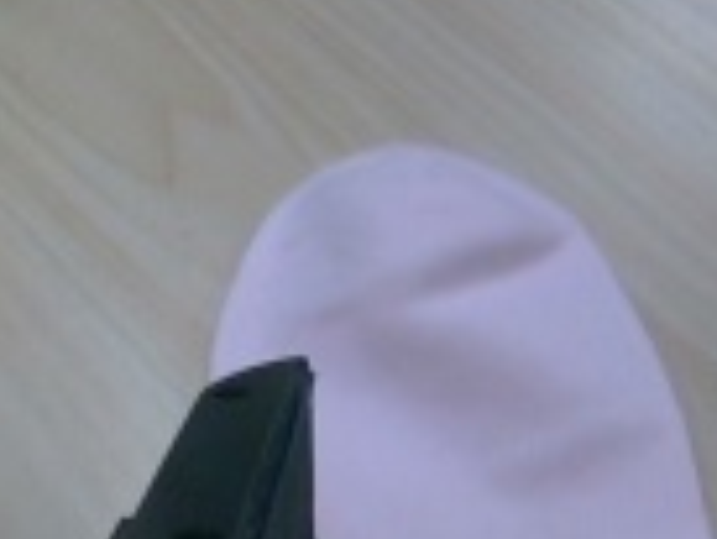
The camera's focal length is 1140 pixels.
1. Depth comparison between point (175, 34) and point (206, 353): which is farther? Answer in a sentence.
Point (175, 34) is the more distant one.
2. Is point (44, 285) less than 88 millimetres away from where the picture was taken?
no
3. Compare the depth of point (327, 442) and point (102, 170); which is closer to the camera? Answer in a sentence.
Point (327, 442) sits closer.
4. From where this photo was taken, how far away is point (421, 525)? Answer in millimetres. No need to be exact. Answer in a sentence.
The camera is 175 millimetres from point (421, 525).
5. What depth would a depth sensor at the camera report for point (625, 274)? Answer in millimetres. No need to be exact. Tell me briefly.
About 217 millimetres from the camera.
6. If you measured straight from point (206, 353) to point (421, 525) with a ruler, what would you get? Answer in millimetres. No need to be exact. Answer in a sentence.
I'd say 54 millimetres.
